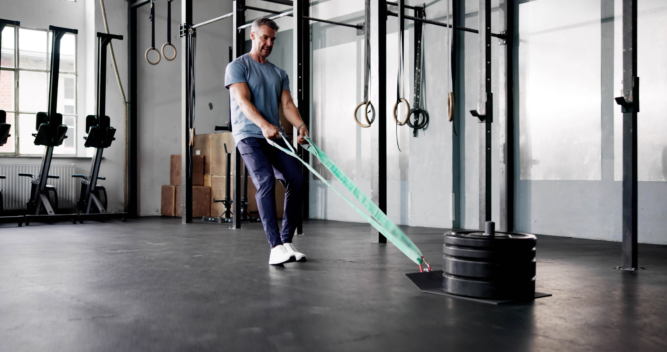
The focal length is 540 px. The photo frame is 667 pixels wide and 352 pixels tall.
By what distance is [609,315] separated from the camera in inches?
80.4

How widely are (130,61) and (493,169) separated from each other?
5.90 metres

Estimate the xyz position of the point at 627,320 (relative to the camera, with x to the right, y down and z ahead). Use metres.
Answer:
(1.07, 0.52, 1.97)

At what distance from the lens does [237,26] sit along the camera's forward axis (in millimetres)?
6195

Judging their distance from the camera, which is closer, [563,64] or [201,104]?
[563,64]

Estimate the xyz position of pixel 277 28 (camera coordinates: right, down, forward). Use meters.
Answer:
(-0.36, -0.94, 3.46)

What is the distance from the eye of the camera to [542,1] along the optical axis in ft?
17.9

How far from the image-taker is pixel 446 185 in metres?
6.24

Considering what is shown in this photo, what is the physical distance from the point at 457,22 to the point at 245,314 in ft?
16.3

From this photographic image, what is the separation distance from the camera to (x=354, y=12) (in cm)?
748

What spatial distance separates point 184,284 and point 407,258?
155cm

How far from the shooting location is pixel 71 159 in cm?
821

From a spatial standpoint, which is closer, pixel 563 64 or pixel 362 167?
pixel 563 64

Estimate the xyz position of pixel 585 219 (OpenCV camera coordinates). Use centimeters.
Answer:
(238, 41, 514)

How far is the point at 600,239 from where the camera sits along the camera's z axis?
5.01 meters

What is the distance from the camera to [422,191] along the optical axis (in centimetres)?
652

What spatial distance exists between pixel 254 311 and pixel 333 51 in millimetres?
6213

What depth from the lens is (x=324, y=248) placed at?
4.24 m

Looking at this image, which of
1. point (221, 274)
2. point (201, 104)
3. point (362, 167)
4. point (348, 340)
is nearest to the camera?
point (348, 340)

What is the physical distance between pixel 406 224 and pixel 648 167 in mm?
2806

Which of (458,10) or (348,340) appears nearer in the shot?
(348,340)

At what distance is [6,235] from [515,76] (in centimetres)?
539

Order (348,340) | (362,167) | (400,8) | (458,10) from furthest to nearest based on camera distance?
(362,167) > (458,10) > (400,8) > (348,340)
